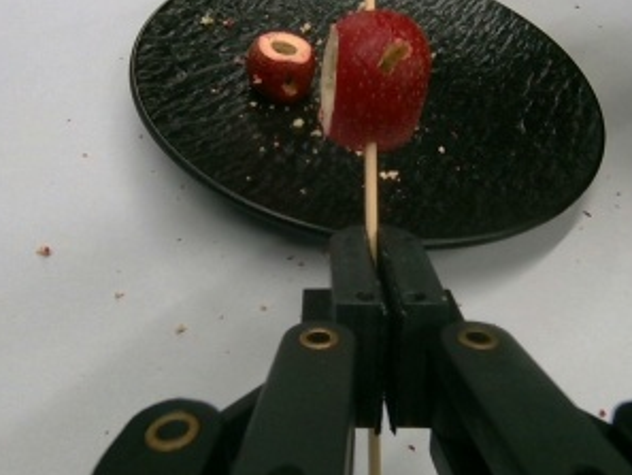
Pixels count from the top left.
Along the camera's viewing axis, pixel (x=135, y=214) is 17.1 cm out.
Pixel (x=552, y=207) has a depth from the camera of 16.3 cm.
Pixel (x=126, y=401) is at a depth of 13.1 cm.
